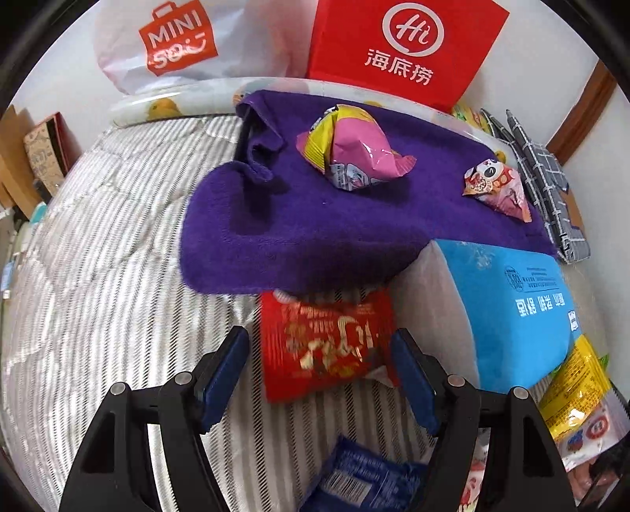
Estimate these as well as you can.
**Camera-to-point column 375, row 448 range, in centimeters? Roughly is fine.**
10 cm

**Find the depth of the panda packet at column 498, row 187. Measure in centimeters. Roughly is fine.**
20 cm

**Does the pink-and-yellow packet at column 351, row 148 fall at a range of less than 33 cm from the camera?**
yes

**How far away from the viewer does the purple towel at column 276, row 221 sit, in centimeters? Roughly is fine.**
16 cm

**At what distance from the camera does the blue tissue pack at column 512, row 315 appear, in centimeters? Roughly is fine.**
9 cm

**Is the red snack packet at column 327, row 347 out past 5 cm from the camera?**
yes

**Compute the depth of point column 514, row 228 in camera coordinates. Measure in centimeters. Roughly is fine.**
22 cm

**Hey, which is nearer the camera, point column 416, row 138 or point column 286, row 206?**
point column 286, row 206

